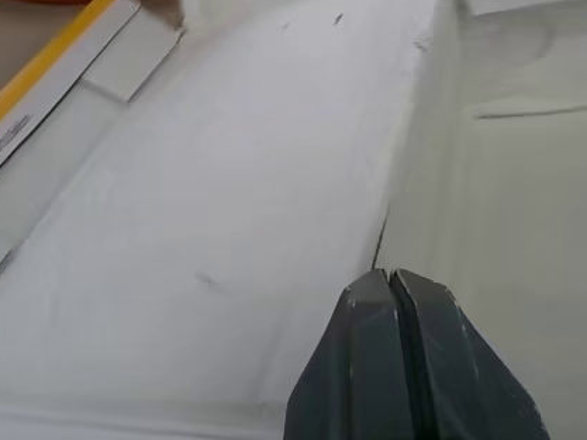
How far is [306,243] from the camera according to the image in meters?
0.118

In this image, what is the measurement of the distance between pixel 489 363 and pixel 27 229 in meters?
0.145

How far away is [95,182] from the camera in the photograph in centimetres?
17.8

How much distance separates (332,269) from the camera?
4.36 inches

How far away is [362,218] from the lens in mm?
118

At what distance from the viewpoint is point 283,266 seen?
11.6 cm

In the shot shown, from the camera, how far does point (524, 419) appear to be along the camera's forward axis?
0.059 m

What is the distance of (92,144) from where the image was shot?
7.57 inches

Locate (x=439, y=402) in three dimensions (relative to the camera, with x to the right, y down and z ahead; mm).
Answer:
(16, 20, 59)

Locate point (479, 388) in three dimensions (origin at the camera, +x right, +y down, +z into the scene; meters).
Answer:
(0.022, 0.020, 0.061)

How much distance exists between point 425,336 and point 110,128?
6.30 inches

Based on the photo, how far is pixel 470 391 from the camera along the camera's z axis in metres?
0.061

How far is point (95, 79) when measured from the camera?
8.11 inches

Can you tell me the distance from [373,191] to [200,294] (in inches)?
1.71

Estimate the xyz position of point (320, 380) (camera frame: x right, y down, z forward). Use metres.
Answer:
(0.003, 0.020, 0.067)
